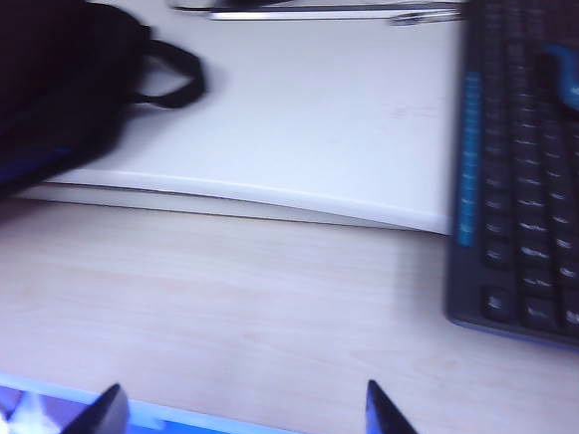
How far is the spot at pixel x=89, y=156 from where the picture was taken? (Unit: centimetres) Leave out the unit.
39.3

How far off is the spot at pixel x=95, y=429 from whoever took this picture? (Unit: centimetres) Leave out the unit.
8.0

The spot at pixel x=463, y=55: how much farther than the spot at pixel x=546, y=257? (Unit: centimetres) Leave out the unit.
14.3

Which is further into the scene, the spot at pixel x=71, y=215 or the spot at pixel x=420, y=415?
spot at pixel x=71, y=215

From the camera, how far is the spot at pixel x=355, y=257? (Unit: centimetres) Leave out the unit.
35.6

